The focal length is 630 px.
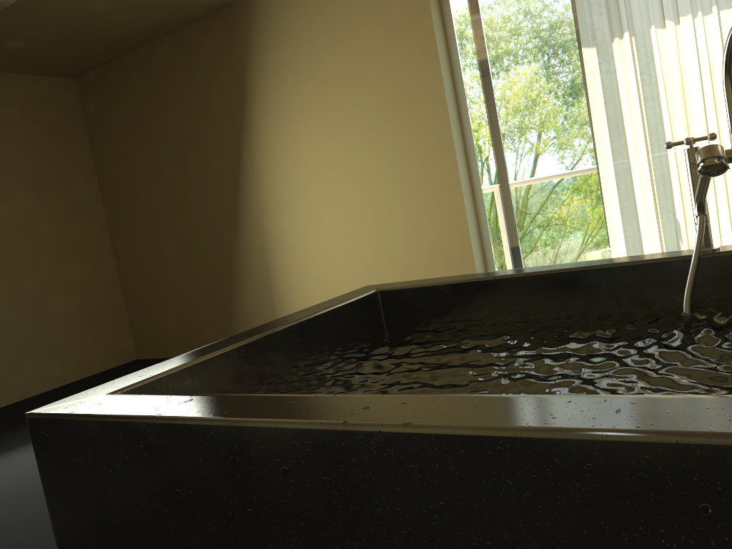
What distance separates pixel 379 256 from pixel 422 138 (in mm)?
865

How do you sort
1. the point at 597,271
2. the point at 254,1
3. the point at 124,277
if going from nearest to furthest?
the point at 597,271 → the point at 254,1 → the point at 124,277

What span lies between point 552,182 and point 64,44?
3.79m

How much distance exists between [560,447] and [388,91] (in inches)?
150

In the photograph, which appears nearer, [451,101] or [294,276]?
[451,101]

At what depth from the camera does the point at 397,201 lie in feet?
13.9

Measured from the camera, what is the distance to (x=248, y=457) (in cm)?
77

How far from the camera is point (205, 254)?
530cm

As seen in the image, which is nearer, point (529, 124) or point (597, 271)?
point (597, 271)

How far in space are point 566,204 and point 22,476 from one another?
3.31m

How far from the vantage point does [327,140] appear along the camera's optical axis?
446 cm

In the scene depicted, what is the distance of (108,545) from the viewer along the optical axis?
0.97 metres

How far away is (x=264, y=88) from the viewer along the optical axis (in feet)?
15.4

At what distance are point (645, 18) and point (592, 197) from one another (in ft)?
3.28

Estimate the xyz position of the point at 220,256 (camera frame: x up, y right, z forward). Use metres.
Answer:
(0.06, -1.20, 5.21)

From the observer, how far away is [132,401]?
0.98 m

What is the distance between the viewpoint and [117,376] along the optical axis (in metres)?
5.35

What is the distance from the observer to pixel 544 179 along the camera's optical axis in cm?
387

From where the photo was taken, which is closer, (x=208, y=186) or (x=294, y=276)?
(x=294, y=276)

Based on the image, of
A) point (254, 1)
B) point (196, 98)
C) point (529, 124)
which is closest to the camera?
point (529, 124)

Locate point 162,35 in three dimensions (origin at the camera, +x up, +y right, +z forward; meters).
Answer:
(1.84, -1.63, 5.08)

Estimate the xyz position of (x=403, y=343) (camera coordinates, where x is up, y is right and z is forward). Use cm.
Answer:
(-19, 9, 157)

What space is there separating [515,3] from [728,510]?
3.78 m
